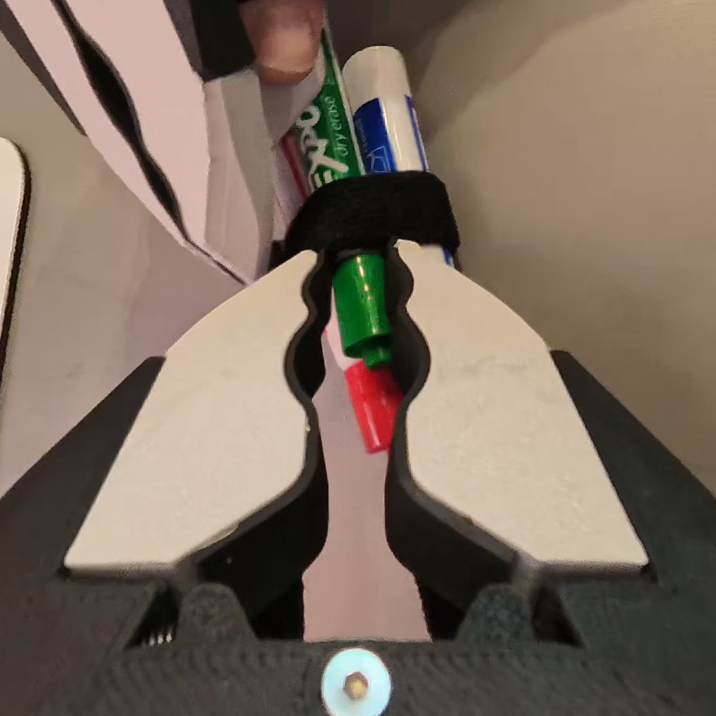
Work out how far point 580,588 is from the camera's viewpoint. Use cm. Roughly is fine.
About 6 cm.
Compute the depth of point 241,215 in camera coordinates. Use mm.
Somewhere near 128 mm.
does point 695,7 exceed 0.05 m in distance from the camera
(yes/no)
yes
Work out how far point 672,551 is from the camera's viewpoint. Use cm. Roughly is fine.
Around 7 cm.
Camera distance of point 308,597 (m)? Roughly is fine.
The depth is 0.18 m.
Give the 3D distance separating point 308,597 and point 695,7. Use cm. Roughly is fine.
Somewhere around 19 cm.
